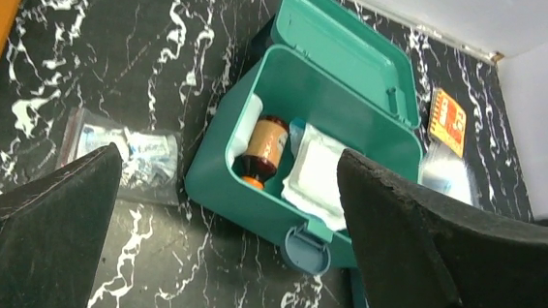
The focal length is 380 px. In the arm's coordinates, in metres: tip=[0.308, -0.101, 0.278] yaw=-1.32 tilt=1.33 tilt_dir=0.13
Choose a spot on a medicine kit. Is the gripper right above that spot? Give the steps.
Medicine kit: pixel (227, 193)
Spot straight below the gripper: (105, 231)
Gap right in the image ~ 0.089 m
Gap up in the image ~ 0.029 m
Image right, in the arm's axes = (cos(yaw), sin(yaw)) = (cos(-1.32), sin(-1.32)) = (0.248, -0.969)
Image up, in the arm's axes = (-sin(yaw), cos(yaw)) = (0.969, 0.248)
Move = gap right * image right + gap up * image up = 0.089 * (0.248, -0.969) + 0.029 * (0.969, 0.248) = (0.050, -0.079) m
Goal = tip + move = (0.308, -0.101) + (0.050, -0.079) = (0.358, -0.180) m
Distance to move = sqrt(0.050**2 + (-0.079)**2) = 0.093 m
Lined up (within 0.02 m)? 0.093 >= 0.02, so no
